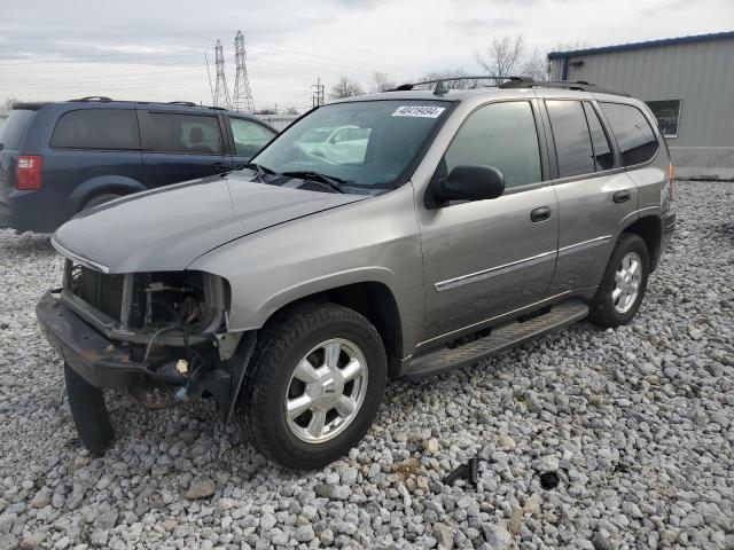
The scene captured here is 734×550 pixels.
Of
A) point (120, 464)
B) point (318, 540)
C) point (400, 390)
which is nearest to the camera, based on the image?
point (318, 540)

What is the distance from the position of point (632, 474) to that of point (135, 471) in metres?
2.48

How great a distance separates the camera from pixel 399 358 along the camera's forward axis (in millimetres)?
3188

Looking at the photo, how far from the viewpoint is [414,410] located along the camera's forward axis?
3521 millimetres

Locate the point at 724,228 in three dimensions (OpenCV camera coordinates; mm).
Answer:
(4974, -647, 8242)

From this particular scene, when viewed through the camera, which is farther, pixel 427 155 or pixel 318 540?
pixel 427 155

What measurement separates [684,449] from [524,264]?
4.37 ft

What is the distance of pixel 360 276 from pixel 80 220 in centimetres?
163

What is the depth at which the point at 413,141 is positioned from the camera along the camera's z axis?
10.9 ft

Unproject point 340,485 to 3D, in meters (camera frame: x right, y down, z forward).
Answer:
(-0.13, 1.02, 2.87)

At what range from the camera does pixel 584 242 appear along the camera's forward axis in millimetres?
4121

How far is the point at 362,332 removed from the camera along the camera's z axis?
2.90 m

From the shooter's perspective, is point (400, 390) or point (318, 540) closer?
point (318, 540)

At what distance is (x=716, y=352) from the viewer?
4.34 metres

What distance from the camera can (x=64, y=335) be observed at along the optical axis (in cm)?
281

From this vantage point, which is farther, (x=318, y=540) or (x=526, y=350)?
(x=526, y=350)

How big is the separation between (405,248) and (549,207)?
1272 millimetres

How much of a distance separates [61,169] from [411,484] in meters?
5.96

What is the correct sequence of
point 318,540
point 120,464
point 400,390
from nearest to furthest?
point 318,540
point 120,464
point 400,390

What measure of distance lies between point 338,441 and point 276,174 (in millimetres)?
1674

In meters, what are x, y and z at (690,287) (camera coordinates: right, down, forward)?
(3.22, 0.12, 5.88)

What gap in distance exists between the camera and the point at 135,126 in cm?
748

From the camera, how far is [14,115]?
7363mm
